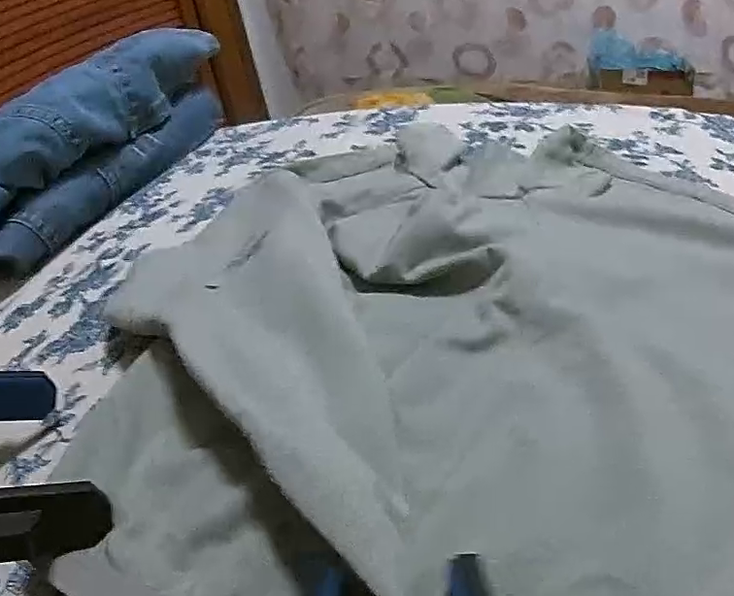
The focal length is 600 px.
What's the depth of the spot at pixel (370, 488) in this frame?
137 millimeters
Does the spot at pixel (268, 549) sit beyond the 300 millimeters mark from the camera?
no
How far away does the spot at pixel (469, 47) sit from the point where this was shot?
1960 millimeters
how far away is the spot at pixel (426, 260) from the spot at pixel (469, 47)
1972 millimeters
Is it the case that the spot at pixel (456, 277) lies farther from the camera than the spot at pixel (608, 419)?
yes
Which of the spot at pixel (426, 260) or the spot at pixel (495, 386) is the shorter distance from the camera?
the spot at pixel (495, 386)
